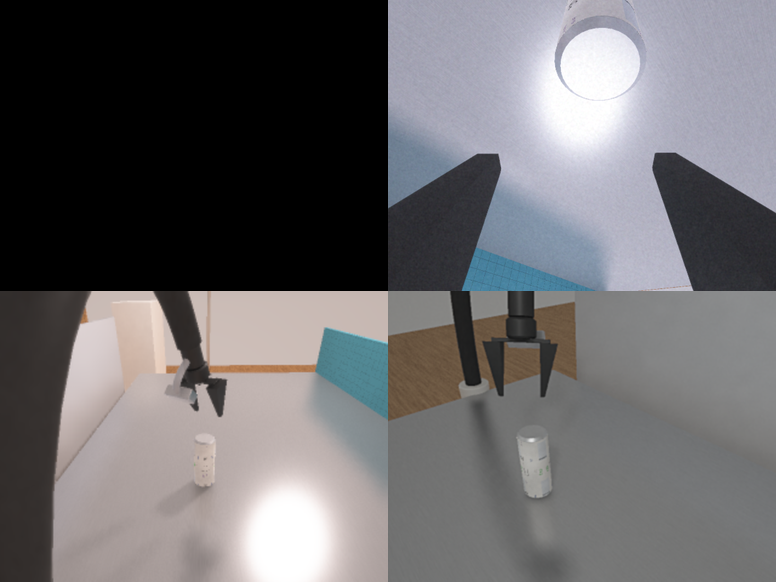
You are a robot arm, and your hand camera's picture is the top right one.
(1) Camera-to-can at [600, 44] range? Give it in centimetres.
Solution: 12.9 cm or so.
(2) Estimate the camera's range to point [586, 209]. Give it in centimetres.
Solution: 55.1 cm.
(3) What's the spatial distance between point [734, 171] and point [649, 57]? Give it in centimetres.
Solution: Close to 28.0 cm.
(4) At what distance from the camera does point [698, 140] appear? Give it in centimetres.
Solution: I'd say 37.0 cm.
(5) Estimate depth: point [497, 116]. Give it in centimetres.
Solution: 35.0 cm.
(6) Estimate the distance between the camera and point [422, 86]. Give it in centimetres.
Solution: Looks like 31.5 cm.
